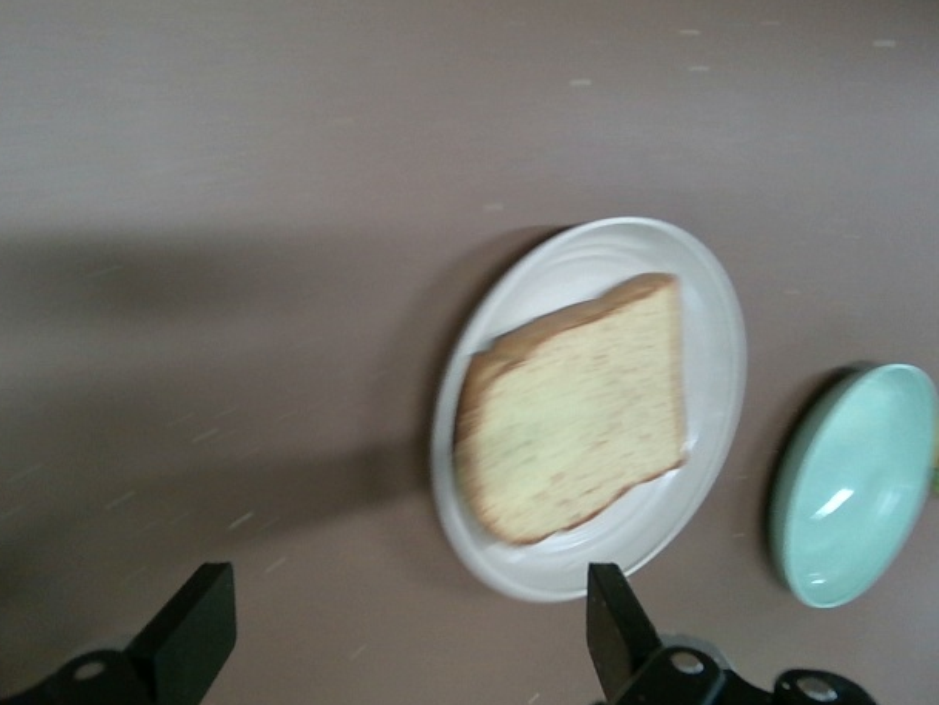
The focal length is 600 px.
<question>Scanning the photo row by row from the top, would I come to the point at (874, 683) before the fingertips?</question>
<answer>No.</answer>
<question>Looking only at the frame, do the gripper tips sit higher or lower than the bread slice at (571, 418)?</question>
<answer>The gripper tips are lower in the frame.</answer>
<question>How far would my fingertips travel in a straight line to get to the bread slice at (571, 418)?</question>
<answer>Distance is 15.7cm.</answer>
